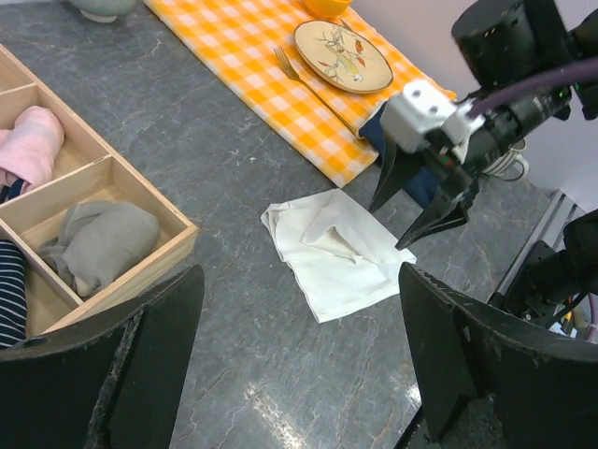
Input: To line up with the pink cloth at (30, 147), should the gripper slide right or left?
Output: Left.
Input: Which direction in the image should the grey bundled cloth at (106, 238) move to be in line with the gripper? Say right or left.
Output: Right.
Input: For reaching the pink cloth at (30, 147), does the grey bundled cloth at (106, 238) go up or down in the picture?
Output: Up.
